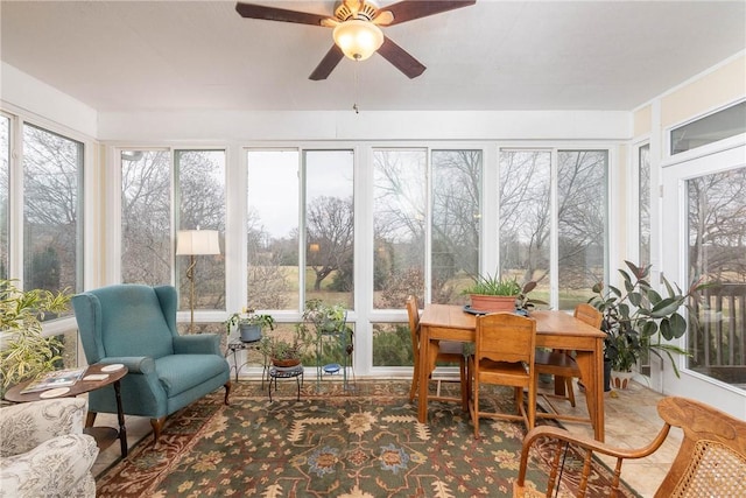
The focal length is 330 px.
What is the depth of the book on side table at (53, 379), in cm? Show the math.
Opposite edges: (24, 388), (82, 377)
True size ≈ 35.6 cm
Size in pixels = √((82 − 24)² + (388 − 377)²) = 59 px
Depth = focal length × true size ÷ size in pixels = 330 × 35.6 ÷ 59 = 199.1 cm
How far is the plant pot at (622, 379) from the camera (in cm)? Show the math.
Opposite edges: (610, 375), (632, 375)
True size ≈ 20.6 cm
Size in pixels = 632 − 610 = 22 px
Depth = focal length × true size ÷ size in pixels = 330 × 20.6 ÷ 22 = 309.0 cm
